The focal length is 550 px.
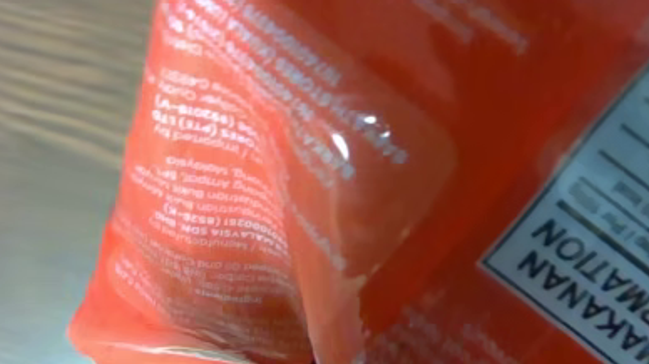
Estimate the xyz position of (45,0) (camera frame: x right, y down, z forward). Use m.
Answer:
(-0.165, -0.108, 0.336)

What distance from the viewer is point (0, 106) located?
327mm

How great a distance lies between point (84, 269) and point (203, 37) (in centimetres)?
26.6

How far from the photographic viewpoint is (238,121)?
0.091 meters

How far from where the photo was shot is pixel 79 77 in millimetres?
330

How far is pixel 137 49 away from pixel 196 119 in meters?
0.264

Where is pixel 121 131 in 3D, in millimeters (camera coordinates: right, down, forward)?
(-118, -30, 327)

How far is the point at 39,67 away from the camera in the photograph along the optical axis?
0.330 m

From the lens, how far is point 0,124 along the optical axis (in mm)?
325

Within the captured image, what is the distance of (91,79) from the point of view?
330 mm

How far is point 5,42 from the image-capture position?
0.332 meters

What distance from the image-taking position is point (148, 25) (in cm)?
33.6

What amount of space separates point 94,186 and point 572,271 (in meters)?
0.308

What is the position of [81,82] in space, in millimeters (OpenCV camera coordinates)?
(-143, -58, 330)

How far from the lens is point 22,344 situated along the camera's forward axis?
310mm
